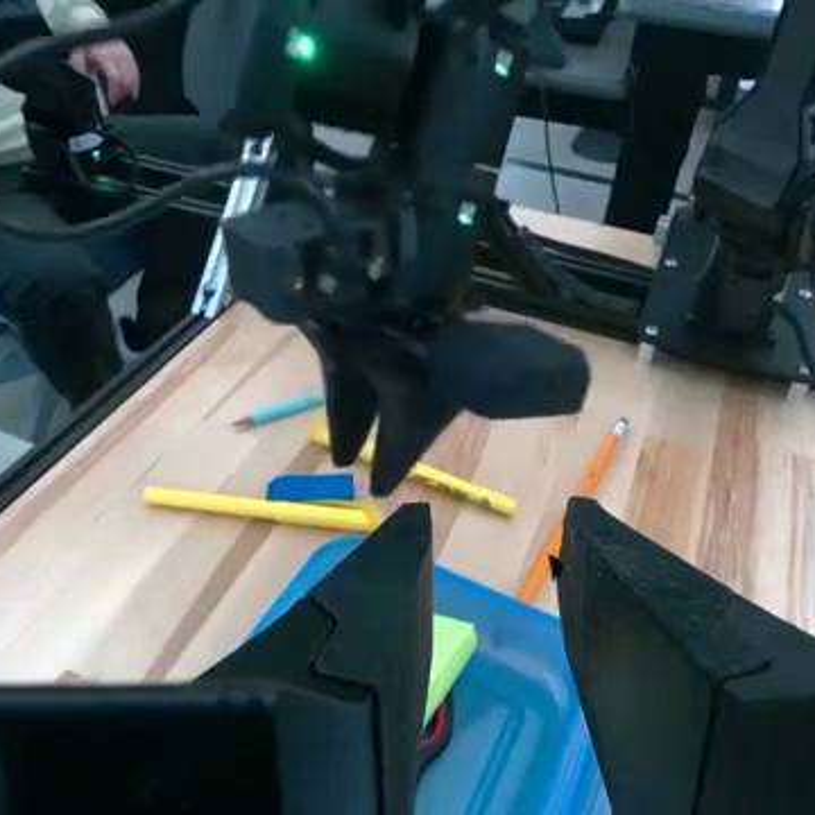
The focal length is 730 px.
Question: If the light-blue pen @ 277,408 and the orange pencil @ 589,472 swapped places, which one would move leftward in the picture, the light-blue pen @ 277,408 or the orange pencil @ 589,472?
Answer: The orange pencil.

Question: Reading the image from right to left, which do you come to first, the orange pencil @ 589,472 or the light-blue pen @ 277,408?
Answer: The orange pencil.

